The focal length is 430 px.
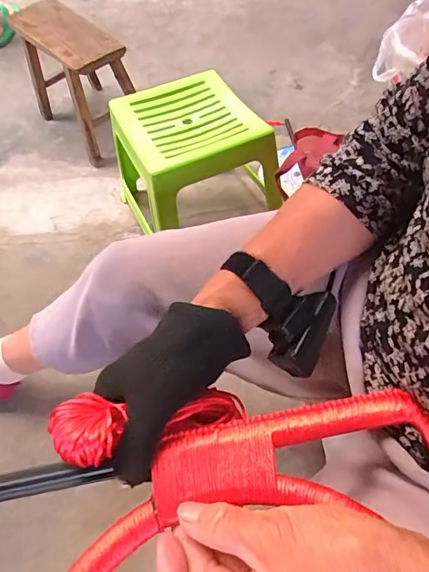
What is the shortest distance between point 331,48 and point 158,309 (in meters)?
1.221

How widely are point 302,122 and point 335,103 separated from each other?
115 mm

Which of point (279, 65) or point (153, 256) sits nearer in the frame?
point (153, 256)

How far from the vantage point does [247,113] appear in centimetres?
82.6

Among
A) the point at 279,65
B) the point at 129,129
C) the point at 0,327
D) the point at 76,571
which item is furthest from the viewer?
the point at 279,65

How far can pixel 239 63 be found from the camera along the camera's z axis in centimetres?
132.5

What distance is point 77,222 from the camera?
105.6 cm

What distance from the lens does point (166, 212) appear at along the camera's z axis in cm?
79.6

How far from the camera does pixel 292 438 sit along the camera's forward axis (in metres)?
0.302

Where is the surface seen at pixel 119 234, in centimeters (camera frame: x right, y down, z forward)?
(-22.6, -12.5, 101.9)

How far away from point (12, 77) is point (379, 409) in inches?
60.83

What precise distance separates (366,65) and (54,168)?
0.979m

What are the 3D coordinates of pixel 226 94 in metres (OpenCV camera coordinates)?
(0.024, -0.395, 0.862)

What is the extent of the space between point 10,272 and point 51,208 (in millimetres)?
203

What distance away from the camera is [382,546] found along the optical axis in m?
0.224

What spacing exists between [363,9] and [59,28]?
1.029 metres

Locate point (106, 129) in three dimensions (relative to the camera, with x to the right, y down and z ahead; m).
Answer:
(-0.298, -0.435, 1.167)

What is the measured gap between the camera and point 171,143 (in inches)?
31.53

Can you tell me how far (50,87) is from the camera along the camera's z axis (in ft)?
4.031

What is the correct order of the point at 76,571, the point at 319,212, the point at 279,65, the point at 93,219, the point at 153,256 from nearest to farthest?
the point at 76,571
the point at 319,212
the point at 153,256
the point at 93,219
the point at 279,65

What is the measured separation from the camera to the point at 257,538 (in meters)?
0.238

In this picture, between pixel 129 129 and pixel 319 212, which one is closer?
pixel 319 212

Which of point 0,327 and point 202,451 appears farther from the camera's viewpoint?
point 0,327
